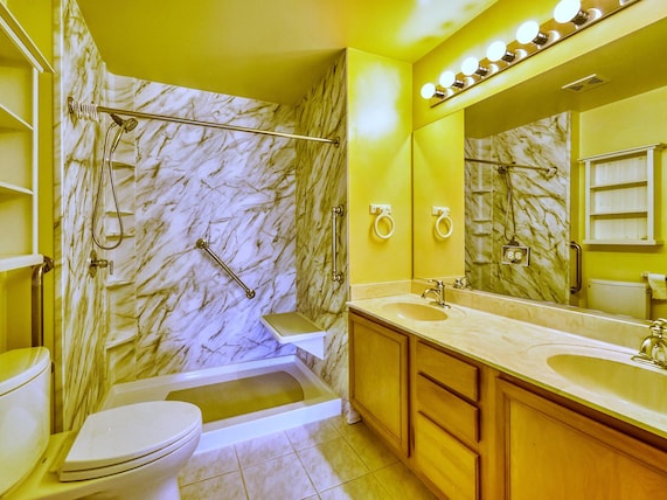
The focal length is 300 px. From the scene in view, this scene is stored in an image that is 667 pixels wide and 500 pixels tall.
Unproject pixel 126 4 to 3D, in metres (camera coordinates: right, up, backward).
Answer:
(-1.13, 1.34, -1.56)

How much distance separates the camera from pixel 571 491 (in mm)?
869

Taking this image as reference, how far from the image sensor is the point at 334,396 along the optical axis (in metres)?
2.20

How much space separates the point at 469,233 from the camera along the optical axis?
76.5 inches

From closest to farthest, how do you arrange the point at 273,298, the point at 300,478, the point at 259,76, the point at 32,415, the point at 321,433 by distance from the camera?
the point at 32,415 → the point at 300,478 → the point at 321,433 → the point at 259,76 → the point at 273,298

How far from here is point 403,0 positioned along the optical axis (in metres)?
1.61

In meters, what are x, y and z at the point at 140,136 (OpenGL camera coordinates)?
(-1.57, 0.92, -2.32)

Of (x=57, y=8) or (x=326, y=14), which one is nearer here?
(x=57, y=8)

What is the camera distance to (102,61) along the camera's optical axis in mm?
2051

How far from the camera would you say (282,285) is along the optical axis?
9.51ft

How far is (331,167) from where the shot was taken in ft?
7.30

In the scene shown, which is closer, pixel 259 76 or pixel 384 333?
pixel 384 333

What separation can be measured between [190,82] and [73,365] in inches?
86.1

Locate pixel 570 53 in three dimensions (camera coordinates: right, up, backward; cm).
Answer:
(107, 89, -139)

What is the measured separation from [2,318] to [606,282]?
2.51 metres

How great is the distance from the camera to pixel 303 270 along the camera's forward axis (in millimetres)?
2792

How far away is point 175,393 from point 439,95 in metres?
2.96

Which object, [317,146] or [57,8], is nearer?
[57,8]

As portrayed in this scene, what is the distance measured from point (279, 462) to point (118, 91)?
2913mm

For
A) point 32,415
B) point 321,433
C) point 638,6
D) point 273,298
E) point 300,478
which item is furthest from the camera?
point 273,298

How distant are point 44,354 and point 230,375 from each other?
5.52 feet

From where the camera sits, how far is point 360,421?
2088mm

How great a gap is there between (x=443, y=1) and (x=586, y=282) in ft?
5.28
